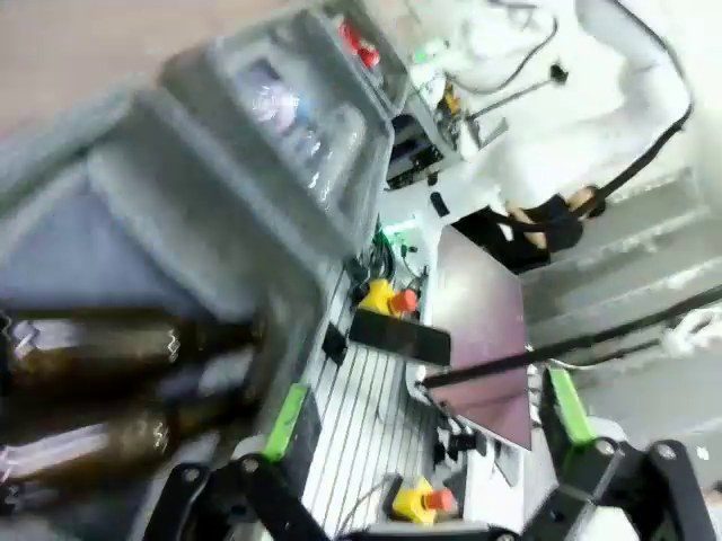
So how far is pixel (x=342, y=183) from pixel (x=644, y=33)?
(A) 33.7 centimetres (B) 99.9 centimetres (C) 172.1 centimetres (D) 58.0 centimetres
(D)
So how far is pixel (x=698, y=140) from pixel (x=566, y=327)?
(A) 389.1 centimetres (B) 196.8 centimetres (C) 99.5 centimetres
(B)
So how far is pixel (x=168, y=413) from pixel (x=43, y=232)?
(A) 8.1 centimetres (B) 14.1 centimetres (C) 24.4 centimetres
(B)
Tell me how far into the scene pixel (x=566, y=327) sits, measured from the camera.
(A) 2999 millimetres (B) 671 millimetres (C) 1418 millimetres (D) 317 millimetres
(A)
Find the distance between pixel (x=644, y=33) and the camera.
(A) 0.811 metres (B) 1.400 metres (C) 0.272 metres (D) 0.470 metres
(D)
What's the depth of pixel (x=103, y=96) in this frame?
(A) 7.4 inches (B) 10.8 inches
(A)
